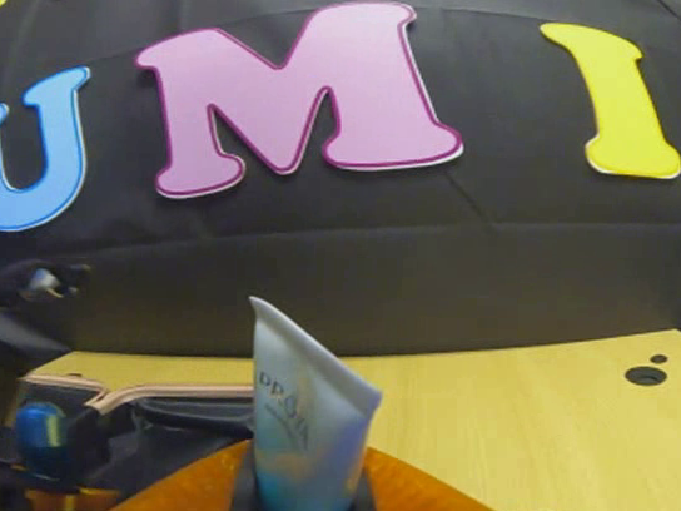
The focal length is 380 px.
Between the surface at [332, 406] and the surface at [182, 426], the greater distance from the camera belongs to the surface at [182, 426].
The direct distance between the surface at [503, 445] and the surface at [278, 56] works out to 53.2 cm.
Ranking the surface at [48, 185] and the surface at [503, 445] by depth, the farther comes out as the surface at [48, 185].
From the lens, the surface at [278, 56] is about 39.6 cm away.
